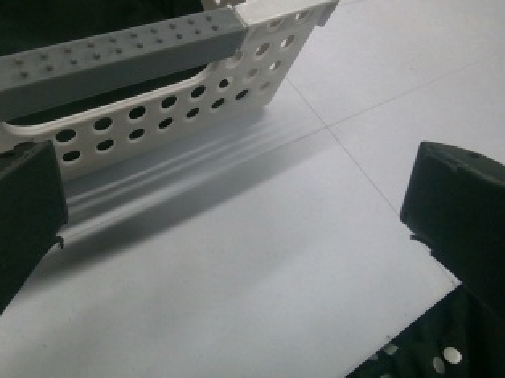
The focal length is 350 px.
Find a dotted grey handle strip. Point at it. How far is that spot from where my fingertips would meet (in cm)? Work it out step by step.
Where the fingertips would meet: at (238, 191), depth ≈ 11.2 cm
Dotted grey handle strip: at (108, 60), depth ≈ 9.6 cm
Ahead = object depth - fingertip depth = 9.6 - 11.2 = -1.6 cm
Right of the fingertips ≈ -3.7 cm
Down from the fingertips ≈ -3.6 cm
Total distance = √(ahead² + right² + down²) = √((-1.6)² + (-3.7)² + (-3.6)²) = 5.4 cm
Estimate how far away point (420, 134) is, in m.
0.22
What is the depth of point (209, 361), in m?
0.14
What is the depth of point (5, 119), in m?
0.09
